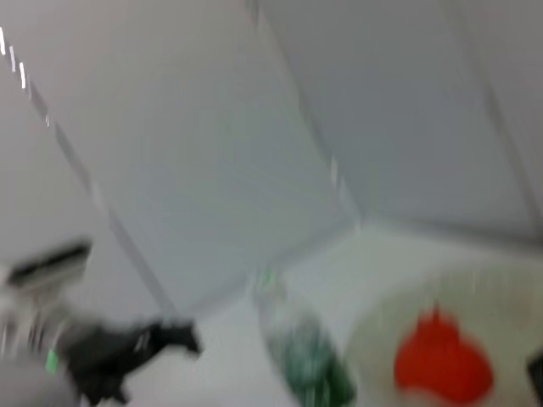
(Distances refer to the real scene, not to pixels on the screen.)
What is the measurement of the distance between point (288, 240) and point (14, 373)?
0.50m

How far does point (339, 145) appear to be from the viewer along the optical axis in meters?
0.92

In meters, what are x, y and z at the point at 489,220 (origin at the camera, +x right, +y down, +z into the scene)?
(0.290, 0.022, 0.707)

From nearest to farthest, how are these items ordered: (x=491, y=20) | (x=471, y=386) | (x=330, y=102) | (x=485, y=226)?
1. (x=471, y=386)
2. (x=491, y=20)
3. (x=485, y=226)
4. (x=330, y=102)

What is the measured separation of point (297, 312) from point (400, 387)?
4.27 inches

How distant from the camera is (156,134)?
85.3 cm

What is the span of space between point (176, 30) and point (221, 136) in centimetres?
18.8

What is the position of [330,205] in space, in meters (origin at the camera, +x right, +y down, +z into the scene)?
(0.103, 0.002, 0.990)

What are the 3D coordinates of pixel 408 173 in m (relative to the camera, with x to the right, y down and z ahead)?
(0.204, -0.049, 0.800)

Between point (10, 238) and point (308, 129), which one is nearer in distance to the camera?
point (10, 238)

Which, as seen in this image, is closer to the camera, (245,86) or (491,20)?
(491,20)

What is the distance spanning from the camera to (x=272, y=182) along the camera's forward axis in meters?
0.94

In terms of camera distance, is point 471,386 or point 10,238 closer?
point 471,386

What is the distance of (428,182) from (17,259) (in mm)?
637

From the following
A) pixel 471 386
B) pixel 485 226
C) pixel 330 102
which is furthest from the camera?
pixel 330 102

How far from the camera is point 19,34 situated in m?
0.77

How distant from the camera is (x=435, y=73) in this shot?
2.136ft

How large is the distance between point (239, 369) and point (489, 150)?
426mm

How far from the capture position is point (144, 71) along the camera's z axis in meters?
0.84

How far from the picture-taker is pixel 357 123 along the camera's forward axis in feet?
2.75

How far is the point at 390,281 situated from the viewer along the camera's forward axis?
2.402 ft

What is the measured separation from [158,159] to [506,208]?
0.54 m

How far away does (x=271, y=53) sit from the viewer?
3.019 ft
